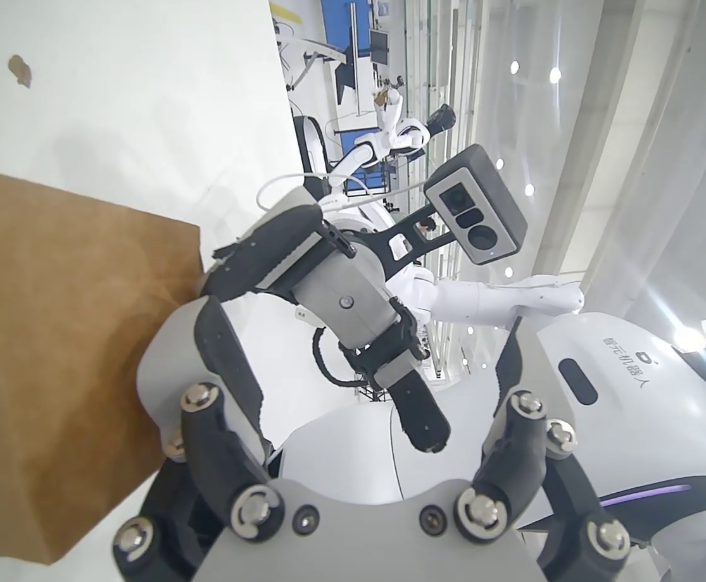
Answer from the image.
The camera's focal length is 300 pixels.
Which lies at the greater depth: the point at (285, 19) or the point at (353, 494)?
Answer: point at (285, 19)
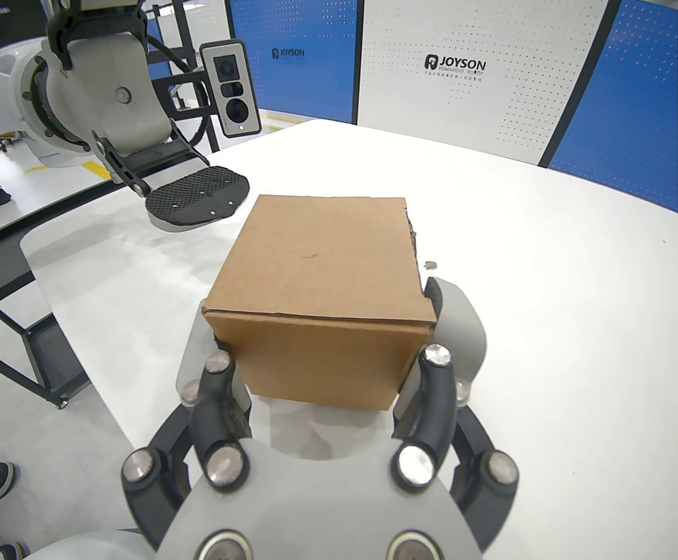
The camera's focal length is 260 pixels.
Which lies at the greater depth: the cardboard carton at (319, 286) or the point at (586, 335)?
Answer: point at (586, 335)
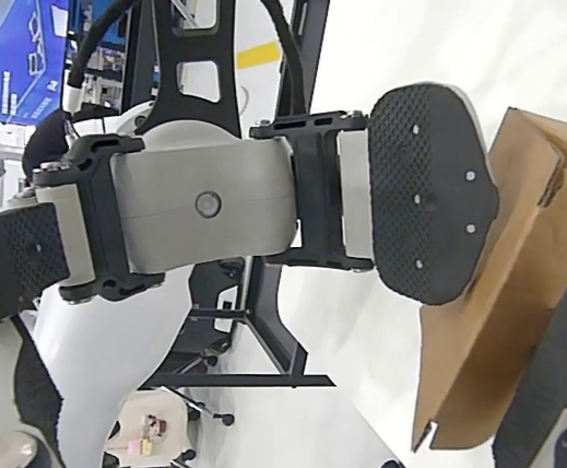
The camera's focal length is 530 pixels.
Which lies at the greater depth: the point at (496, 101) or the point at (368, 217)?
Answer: point at (496, 101)
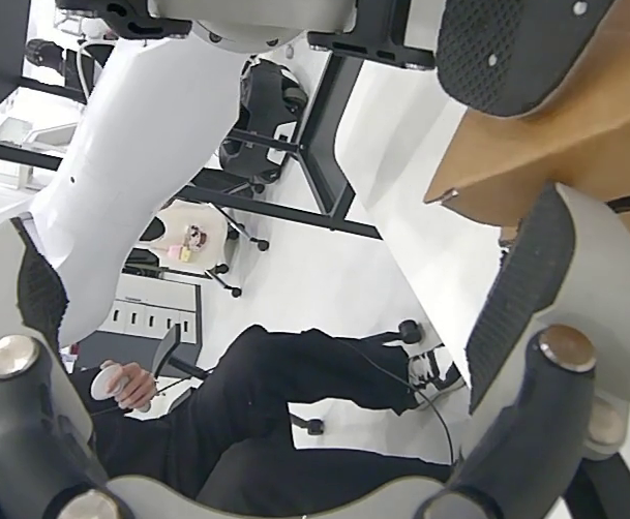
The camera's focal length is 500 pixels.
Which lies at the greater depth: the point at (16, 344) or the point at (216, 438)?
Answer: point at (216, 438)
